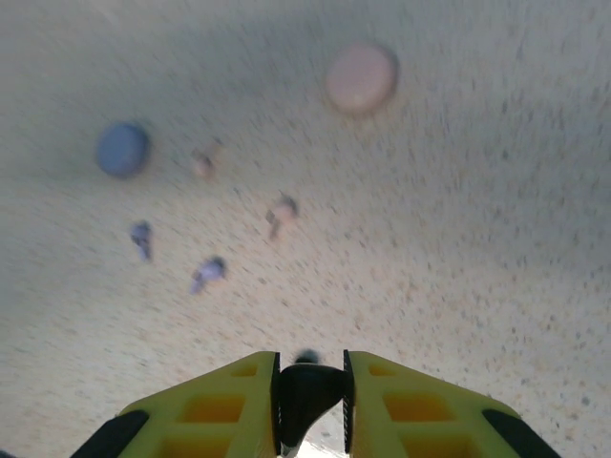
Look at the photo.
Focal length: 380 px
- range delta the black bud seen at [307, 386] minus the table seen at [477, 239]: -0.141 m
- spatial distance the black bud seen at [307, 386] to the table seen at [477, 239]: 0.178 m
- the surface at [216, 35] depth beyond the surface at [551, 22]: 0.096 m
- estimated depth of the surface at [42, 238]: 0.365 m
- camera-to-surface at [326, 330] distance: 0.250 m
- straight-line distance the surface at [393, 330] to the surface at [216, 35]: 0.287 m
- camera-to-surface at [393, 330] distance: 0.236 m
